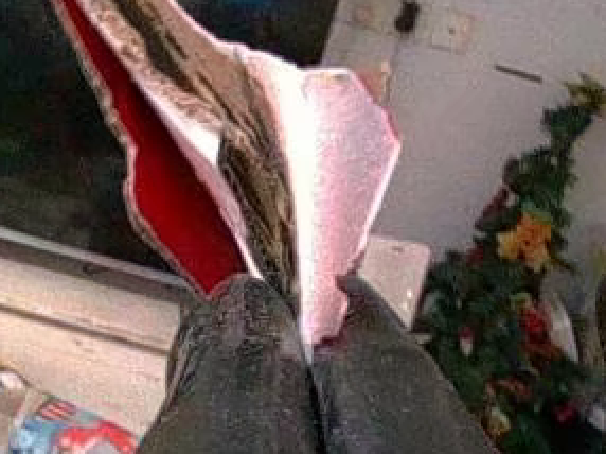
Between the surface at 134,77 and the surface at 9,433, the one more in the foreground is the surface at 134,77.
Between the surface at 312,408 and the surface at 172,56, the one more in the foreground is the surface at 312,408.
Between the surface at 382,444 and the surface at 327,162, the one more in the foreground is the surface at 382,444.
